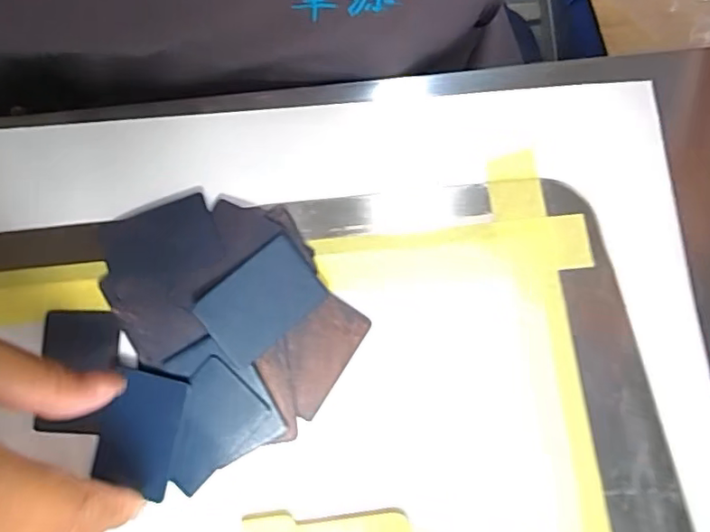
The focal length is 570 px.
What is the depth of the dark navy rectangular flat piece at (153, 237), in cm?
26.1
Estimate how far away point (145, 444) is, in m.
0.245
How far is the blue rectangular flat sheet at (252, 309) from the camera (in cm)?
25.3
